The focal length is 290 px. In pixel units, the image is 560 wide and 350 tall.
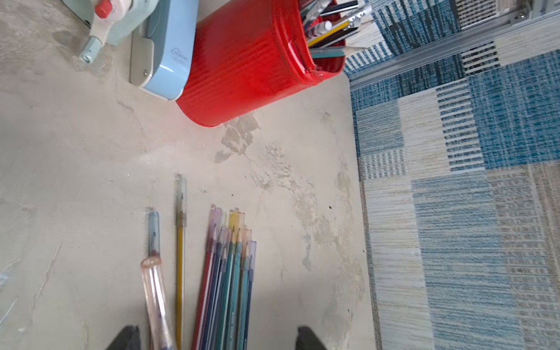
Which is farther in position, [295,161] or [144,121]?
[295,161]

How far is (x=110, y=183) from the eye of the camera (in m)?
0.217

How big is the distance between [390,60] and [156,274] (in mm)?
804

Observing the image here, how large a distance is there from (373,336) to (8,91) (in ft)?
2.453

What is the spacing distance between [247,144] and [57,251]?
0.258m

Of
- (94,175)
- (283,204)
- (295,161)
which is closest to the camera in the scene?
(94,175)

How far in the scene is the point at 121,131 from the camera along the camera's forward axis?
0.232 metres

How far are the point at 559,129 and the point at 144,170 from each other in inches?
30.78

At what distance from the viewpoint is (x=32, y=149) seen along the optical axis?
172 mm

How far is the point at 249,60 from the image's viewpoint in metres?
0.251

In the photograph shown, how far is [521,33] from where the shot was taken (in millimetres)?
737

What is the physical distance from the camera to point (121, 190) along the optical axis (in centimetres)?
22.5

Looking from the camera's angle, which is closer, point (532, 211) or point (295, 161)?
point (295, 161)

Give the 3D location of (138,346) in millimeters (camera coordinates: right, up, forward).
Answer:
(-42, -48, 80)

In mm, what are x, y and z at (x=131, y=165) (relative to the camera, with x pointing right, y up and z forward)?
(-131, 8, 236)

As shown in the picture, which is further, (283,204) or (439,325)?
(439,325)

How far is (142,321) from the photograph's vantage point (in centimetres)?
22.3

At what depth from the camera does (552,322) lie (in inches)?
25.24

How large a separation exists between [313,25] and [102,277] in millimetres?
243

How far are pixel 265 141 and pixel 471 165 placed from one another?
53.1 cm

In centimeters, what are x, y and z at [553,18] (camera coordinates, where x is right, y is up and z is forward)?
(53.6, 29.6, 71.7)

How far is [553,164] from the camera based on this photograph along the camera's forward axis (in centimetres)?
67.8

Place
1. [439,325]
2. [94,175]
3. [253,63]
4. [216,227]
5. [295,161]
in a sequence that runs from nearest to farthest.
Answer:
1. [94,175]
2. [253,63]
3. [216,227]
4. [295,161]
5. [439,325]
